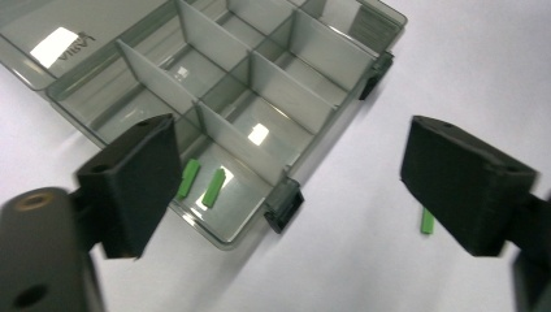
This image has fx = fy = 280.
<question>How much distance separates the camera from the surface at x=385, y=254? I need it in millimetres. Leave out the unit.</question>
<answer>178</answer>
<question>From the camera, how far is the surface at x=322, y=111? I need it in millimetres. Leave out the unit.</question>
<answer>173</answer>
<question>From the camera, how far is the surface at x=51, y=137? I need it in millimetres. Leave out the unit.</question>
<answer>181</answer>
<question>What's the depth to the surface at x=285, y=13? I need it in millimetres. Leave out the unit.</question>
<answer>200</answer>
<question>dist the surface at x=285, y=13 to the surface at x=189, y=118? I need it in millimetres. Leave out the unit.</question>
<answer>105</answer>
